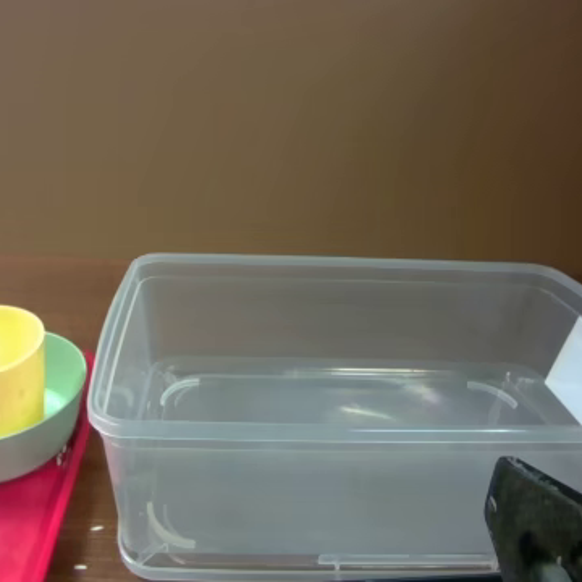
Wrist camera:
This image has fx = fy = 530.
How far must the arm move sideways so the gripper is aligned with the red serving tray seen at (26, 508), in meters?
Something like 0.120 m left.
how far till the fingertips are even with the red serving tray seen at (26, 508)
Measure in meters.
0.145 m ahead.
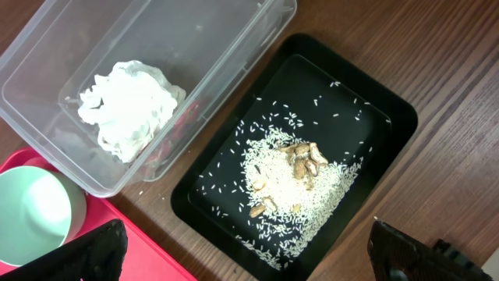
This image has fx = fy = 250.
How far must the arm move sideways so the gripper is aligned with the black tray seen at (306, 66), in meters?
Something like 0.077 m right.
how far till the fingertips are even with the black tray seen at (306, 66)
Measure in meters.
0.276 m ahead.
